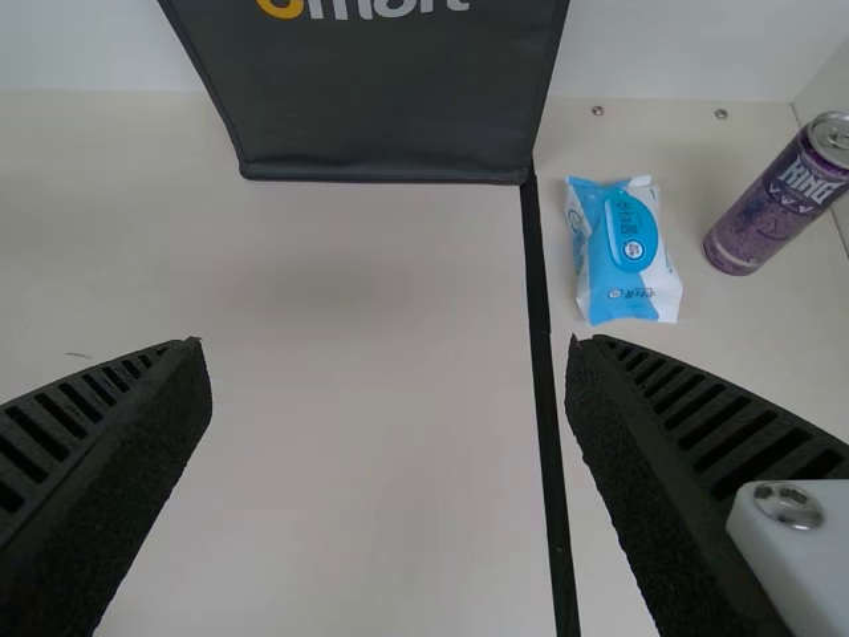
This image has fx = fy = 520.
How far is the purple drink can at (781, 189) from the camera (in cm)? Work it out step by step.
True span: about 5.6 cm
Endpoints: (762, 172), (815, 221)
Span in pixels = sqrt((815 - 762)^2 + (221 - 172)^2) = 72 px
Depth = focal length * true span / span in pixels = 520 * 5.6 / 72 = 40.4 cm
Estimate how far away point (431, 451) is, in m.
0.42
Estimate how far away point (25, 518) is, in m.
0.07
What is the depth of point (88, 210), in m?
0.52
